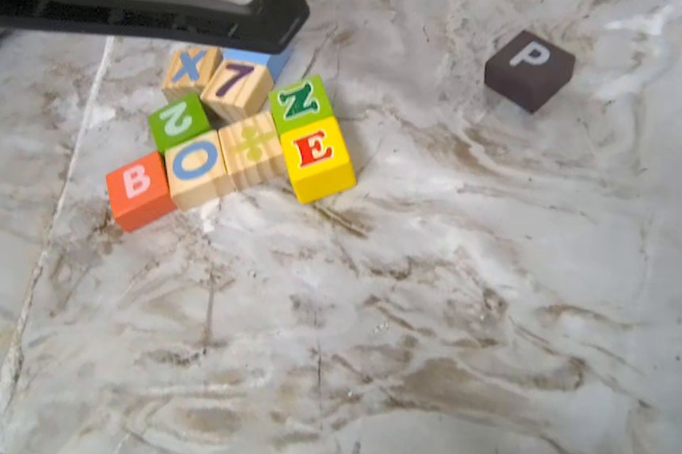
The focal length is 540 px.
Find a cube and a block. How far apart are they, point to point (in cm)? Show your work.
Cube: pixel (317, 154), depth ≈ 24.7 cm
Block: pixel (530, 71), depth ≈ 25.1 cm
Offset in the image plane ≈ 10.6 cm
Depth offset = 25.1 − 24.7 = 0.4 cm
Straight-line distance = √(offset in the image plane² + depth offset²) = √(10.6² + 0.4²) = 10.6 cm
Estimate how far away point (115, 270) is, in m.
0.261
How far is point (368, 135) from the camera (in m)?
0.272
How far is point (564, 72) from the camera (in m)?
0.251
